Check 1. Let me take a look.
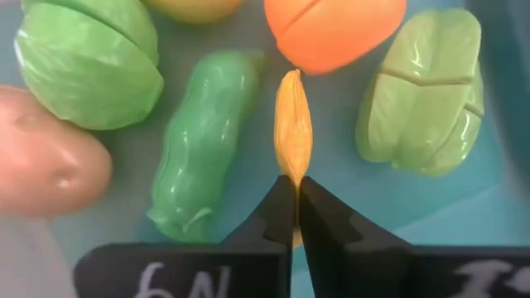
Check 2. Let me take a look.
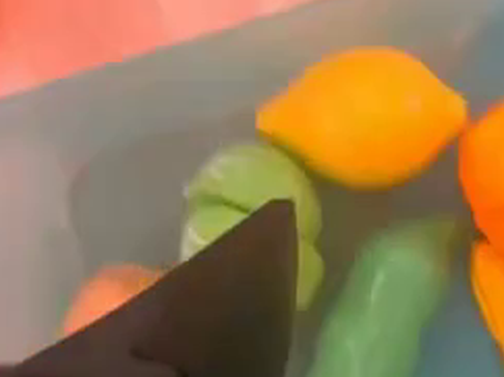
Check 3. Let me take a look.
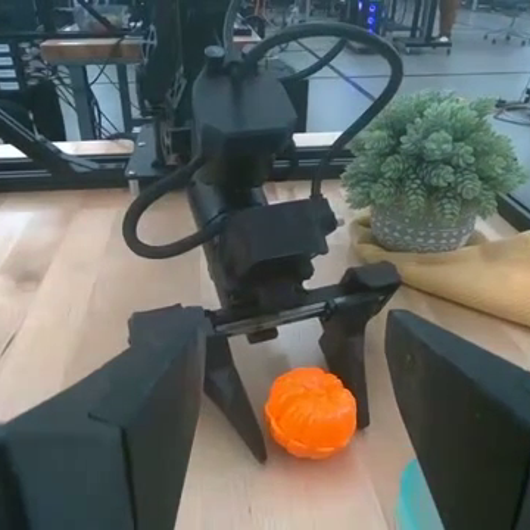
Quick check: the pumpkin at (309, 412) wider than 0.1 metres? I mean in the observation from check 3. no
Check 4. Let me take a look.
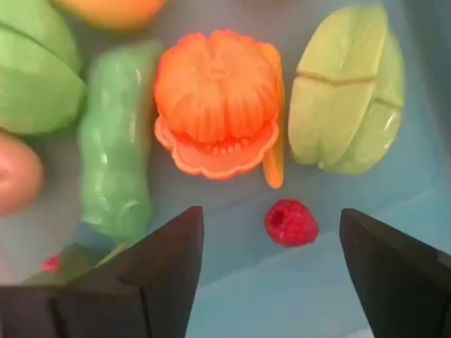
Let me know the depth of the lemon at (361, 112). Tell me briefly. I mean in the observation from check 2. 0.195 metres from the camera.
